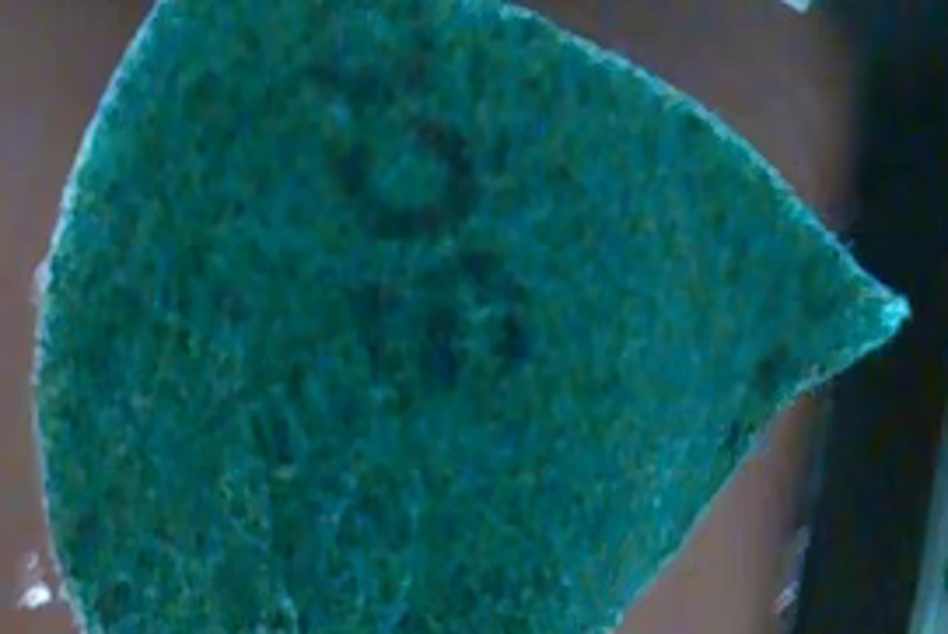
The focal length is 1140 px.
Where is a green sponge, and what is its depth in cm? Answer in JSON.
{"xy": [453, 292], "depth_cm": 8.0}
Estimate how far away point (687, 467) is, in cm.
8.2
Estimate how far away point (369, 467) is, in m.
0.079
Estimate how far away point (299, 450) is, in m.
0.080
